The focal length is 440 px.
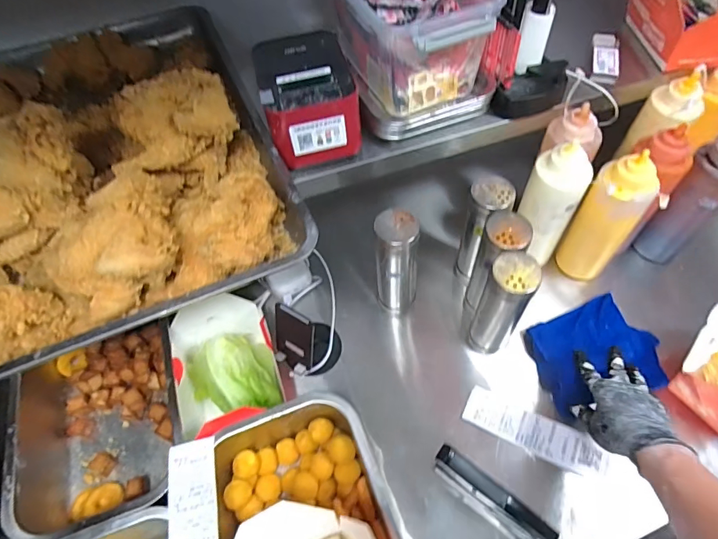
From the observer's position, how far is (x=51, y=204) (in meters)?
0.497

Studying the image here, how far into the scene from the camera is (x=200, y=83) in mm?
542

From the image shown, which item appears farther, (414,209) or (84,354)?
(414,209)

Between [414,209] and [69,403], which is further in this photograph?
[414,209]

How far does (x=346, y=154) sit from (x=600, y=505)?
0.648 metres

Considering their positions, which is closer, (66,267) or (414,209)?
(66,267)

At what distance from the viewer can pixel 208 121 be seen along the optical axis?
0.512 meters

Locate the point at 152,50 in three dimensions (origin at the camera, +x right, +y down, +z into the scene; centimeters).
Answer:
(-33.4, -35.5, 73.4)

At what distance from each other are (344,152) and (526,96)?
11.09 inches

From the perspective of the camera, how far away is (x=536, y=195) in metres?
0.648

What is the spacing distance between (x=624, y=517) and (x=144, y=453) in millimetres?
697

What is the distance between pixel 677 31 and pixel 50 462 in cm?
108.9

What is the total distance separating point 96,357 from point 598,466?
2.465 feet

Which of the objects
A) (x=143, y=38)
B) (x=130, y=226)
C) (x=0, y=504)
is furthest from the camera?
(x=143, y=38)

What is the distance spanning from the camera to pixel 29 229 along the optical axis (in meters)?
0.516

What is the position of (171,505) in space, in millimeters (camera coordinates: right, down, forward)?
(-217, 274, 525)

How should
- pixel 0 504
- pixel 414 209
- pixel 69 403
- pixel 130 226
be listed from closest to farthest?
pixel 130 226, pixel 0 504, pixel 69 403, pixel 414 209

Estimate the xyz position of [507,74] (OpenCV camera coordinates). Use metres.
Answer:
(0.211, -0.278, 0.623)

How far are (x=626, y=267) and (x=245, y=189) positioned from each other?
0.718 metres

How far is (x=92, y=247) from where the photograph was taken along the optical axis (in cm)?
44.7

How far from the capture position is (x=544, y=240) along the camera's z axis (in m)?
0.733

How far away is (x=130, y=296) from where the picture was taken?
0.469 m

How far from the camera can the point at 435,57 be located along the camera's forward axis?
565 mm
